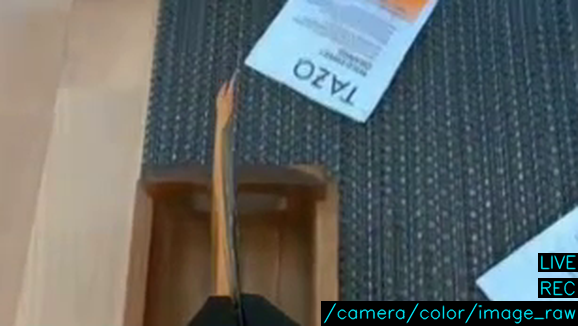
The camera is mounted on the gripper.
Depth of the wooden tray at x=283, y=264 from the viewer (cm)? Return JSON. {"value_cm": 27.6}
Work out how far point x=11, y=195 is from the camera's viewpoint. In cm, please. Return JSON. {"value_cm": 29.8}
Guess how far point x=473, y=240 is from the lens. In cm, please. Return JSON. {"value_cm": 29.1}
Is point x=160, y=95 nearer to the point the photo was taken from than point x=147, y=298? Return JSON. {"value": false}
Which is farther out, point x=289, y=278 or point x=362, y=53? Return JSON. {"value": "point x=362, y=53"}
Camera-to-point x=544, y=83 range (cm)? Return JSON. {"value_cm": 31.9}
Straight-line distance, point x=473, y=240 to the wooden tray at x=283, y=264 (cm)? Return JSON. {"value_cm": 8.6}
